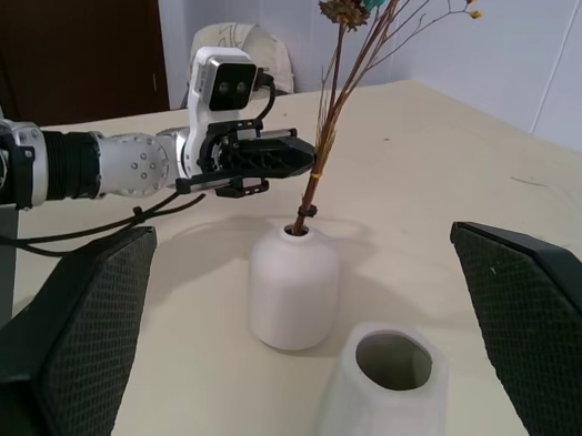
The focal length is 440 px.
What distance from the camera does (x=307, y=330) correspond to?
13.24 inches

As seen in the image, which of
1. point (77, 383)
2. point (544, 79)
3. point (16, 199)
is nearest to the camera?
point (77, 383)

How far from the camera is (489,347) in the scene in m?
0.090

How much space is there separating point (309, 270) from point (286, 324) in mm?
49

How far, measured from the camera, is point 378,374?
0.663 feet

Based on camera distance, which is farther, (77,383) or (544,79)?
(544,79)

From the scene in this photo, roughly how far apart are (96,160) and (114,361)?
30.2cm

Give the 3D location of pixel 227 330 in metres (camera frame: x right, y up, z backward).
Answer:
(-0.053, -0.094, -0.367)

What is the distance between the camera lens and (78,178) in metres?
0.335

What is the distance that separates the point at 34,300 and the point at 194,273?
363 mm

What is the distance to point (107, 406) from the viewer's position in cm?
7.2

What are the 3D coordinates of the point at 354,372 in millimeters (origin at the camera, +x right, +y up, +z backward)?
(26, -62, -179)

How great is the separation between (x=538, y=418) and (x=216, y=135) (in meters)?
0.309

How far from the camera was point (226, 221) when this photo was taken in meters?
0.492

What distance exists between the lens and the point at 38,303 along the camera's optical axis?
0.064 m

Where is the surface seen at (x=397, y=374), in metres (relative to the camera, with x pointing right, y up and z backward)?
(0.047, -0.070, -0.199)

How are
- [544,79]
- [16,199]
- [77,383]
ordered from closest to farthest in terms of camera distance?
[77,383] → [16,199] → [544,79]

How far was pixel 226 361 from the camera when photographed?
34.2cm

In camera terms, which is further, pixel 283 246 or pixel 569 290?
pixel 283 246

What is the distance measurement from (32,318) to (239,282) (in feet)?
1.175

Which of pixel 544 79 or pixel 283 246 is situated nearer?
pixel 283 246

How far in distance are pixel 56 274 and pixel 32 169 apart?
0.281 meters

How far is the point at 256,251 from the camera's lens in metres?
0.335
